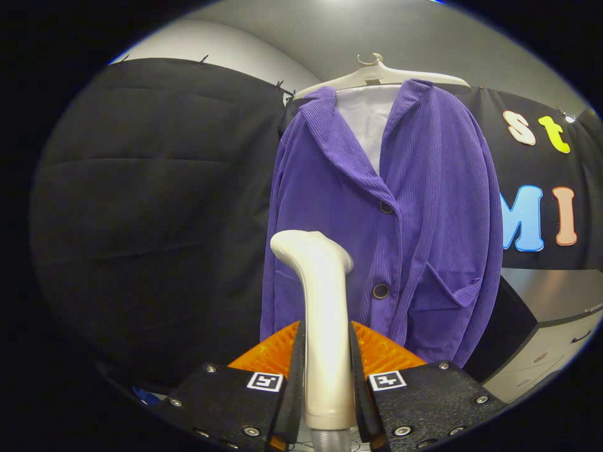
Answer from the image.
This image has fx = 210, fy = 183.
distance camera the garment steamer seen at column 322, row 314
Roughly is fine. Tell me briefly. I'd say 12 cm.
How far does the camera sit from the purple ribbed corduroy jacket seen at column 388, row 220? Roughly is fine. Tell me briefly. Approximately 23 cm.
Report the depth value at the spot at pixel column 333, row 358. Roughly is fine. Tell me briefly. Roughly 10 cm.
Guess how far the spot at pixel column 217, row 272 is from the lens. Roughly is fine. Tell me briefly. Roughly 82 cm.
How much farther from the viewer is the spot at pixel column 189, row 357 than the spot at pixel column 411, row 192? Roughly is fine. Tell me briefly. Approximately 45 cm.
